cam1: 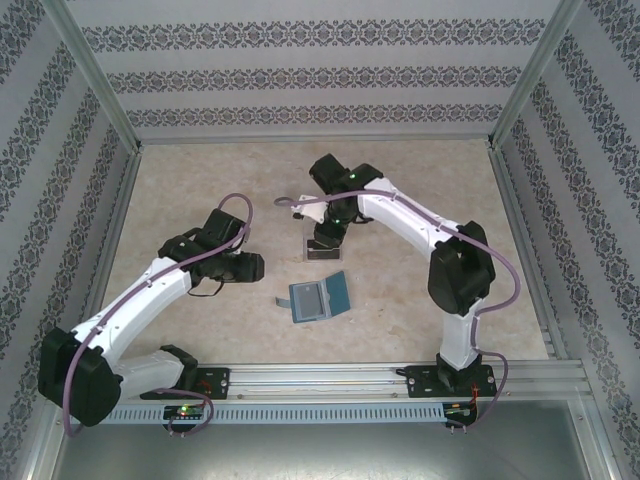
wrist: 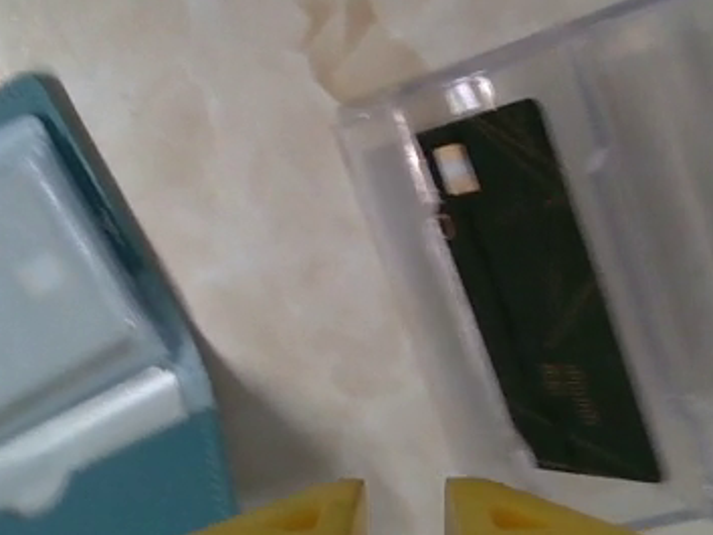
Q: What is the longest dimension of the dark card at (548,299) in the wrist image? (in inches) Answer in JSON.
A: {"result_in": 3.3}
